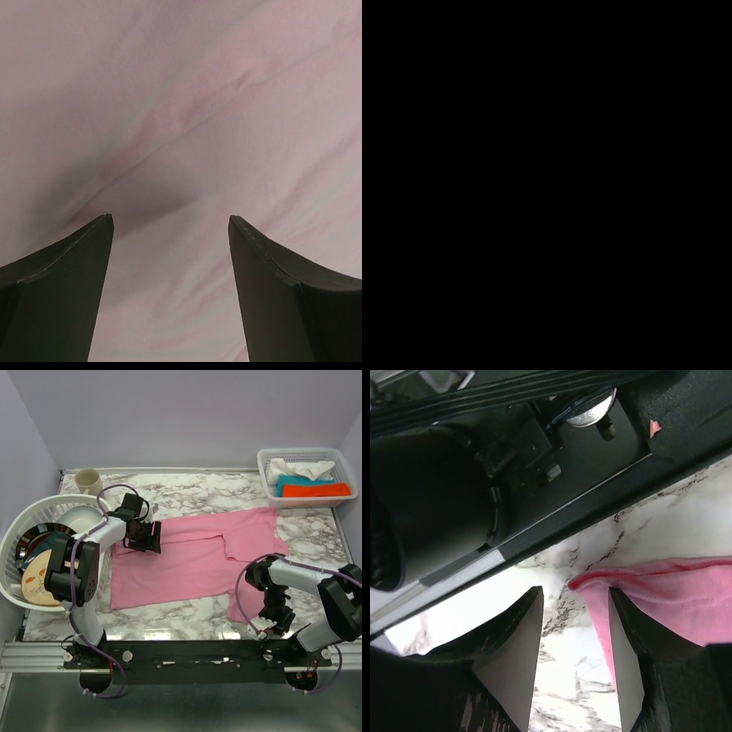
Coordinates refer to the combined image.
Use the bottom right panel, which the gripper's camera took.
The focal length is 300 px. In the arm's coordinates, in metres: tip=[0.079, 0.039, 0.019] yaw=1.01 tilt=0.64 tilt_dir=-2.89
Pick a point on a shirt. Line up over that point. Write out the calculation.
Shirt: at (721, 596)
Going straight down, the gripper lands at: (582, 584)
Offset right in the picture ≈ 0.065 m
Offset up in the picture ≈ 0.009 m, after correcting for the viewing angle (in raw pixels, the point is below the landing spot)
Picture right, in the arm's axes = (cos(yaw), sin(yaw)) = (cos(1.01), sin(1.01)) = (0.532, 0.847)
Picture up, in the arm's axes = (-sin(yaw), cos(yaw)) = (-0.847, 0.532)
Move = offset right * picture right + offset up * picture up = 0.065 * (0.532, 0.847) + 0.009 * (-0.847, 0.532) = (0.027, 0.060) m
Target = tip + move = (0.079, 0.039) + (0.027, 0.060) = (0.106, 0.099) m
Distance to move = sqrt(0.027^2 + 0.060^2) = 0.066 m
Lined up to begin with (within 0.02 m)? 0.066 >= 0.02, so no
